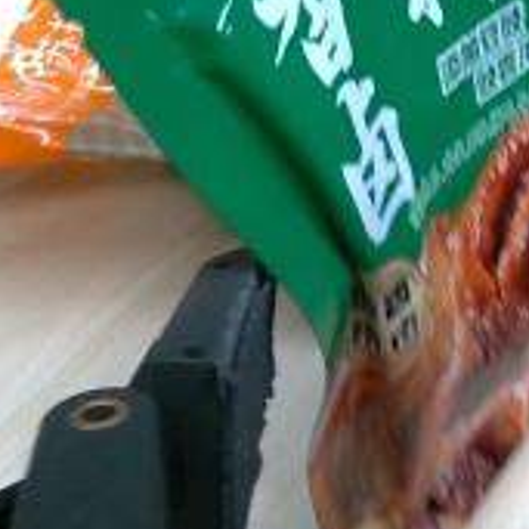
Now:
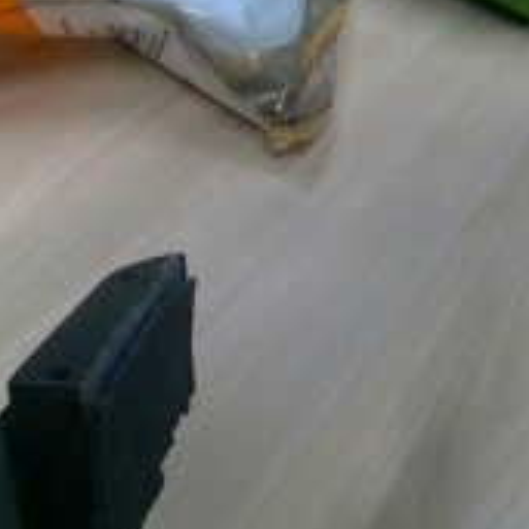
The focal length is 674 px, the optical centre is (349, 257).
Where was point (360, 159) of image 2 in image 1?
hidden
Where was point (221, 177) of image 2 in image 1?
hidden
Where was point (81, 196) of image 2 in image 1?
[114, 360]
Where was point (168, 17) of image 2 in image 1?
hidden
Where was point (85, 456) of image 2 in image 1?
on the gripper
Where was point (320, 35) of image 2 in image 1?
hidden
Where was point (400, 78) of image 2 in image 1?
hidden
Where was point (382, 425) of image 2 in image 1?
out of view
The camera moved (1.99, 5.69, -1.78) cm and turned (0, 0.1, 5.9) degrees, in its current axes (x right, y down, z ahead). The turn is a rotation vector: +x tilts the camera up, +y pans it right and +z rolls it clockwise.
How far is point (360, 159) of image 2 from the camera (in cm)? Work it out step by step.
Match in image 1: hidden, so can't triangulate
Depth by eye ≈ 23.4 cm
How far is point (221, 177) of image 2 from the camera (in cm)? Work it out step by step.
Match in image 1: hidden, so can't triangulate
Depth by eye ≈ 22.4 cm
